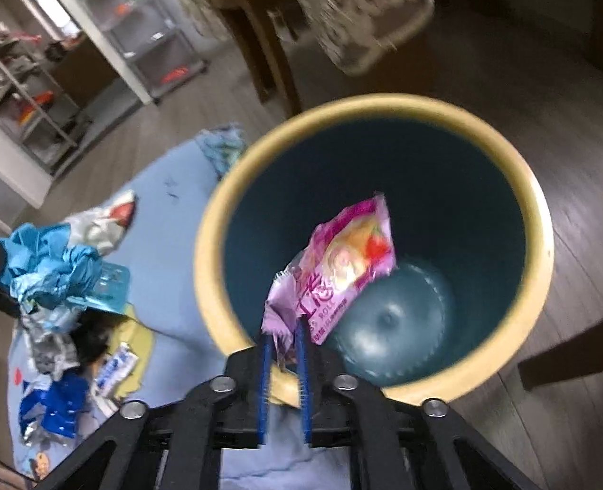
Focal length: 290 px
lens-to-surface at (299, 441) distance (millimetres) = 165
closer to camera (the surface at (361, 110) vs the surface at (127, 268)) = surface at (361, 110)
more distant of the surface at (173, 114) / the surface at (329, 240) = surface at (173, 114)
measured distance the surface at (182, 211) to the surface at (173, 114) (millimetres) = 1063
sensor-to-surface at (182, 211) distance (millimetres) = 297
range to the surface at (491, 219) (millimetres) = 210
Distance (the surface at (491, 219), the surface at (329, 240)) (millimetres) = 157
